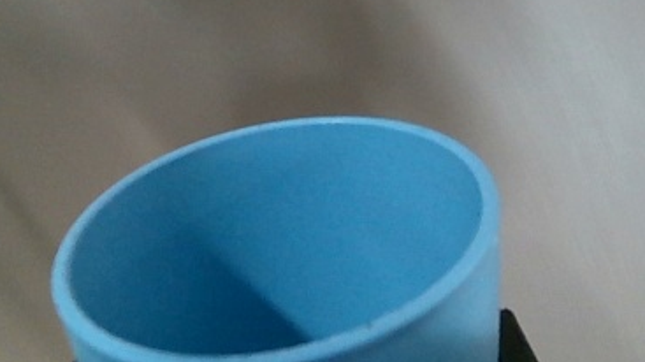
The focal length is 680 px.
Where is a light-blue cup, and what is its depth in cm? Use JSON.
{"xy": [276, 296], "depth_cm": 16.5}
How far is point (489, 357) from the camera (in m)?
0.121
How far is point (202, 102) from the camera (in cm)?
25.1
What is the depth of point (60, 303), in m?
0.111
